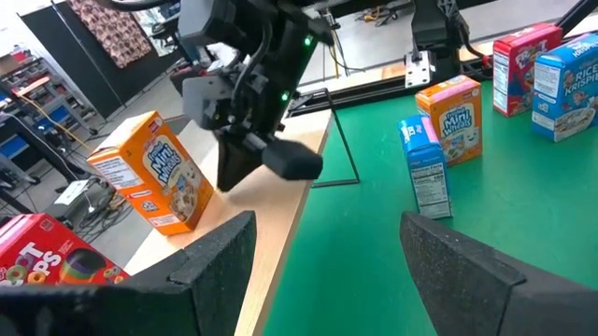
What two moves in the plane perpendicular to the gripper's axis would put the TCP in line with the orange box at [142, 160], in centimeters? left 16.7cm / down 3.5cm
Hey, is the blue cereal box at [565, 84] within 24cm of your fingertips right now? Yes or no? no
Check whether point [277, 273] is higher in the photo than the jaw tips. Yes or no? no
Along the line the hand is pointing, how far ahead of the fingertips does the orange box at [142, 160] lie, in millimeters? 184mm
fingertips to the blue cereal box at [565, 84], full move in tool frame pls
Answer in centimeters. right 32.0cm / up 2.9cm / forward 29.5cm
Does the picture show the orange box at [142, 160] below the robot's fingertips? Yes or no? no
